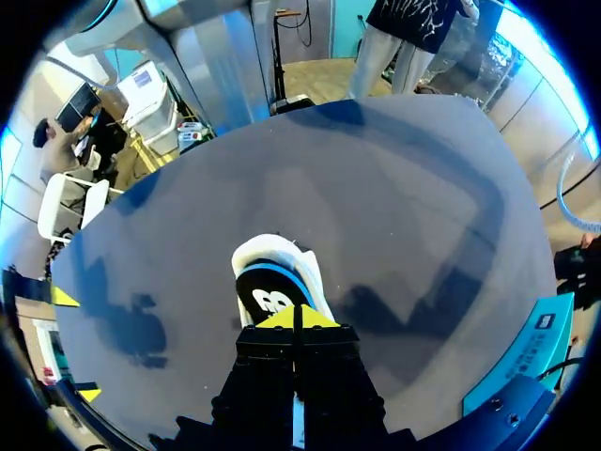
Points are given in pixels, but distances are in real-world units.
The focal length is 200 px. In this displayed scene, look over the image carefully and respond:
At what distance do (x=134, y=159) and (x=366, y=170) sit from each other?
204.3 cm

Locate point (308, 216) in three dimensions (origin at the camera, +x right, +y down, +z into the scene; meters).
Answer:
(0.013, -0.018, 0.271)

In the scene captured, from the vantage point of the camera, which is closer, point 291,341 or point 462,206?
point 291,341

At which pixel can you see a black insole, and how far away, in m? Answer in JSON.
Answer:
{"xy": [273, 292], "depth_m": 0.142}

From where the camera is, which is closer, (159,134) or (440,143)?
(440,143)

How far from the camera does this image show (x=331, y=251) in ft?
0.84

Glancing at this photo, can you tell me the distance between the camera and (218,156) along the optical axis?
31.0 cm

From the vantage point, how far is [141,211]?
0.941 feet

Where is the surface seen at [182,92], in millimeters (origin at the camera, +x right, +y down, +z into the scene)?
(-384, -453, 453)

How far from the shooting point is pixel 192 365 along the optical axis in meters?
0.21

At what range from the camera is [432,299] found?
0.23 metres

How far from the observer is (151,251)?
10.41 inches

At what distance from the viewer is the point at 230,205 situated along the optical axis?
0.28 m

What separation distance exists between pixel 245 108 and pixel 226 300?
598mm

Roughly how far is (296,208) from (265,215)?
1.75 inches

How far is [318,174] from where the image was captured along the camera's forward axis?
0.952 feet

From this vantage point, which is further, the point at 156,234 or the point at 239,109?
the point at 239,109

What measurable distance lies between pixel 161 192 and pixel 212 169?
0.11 m
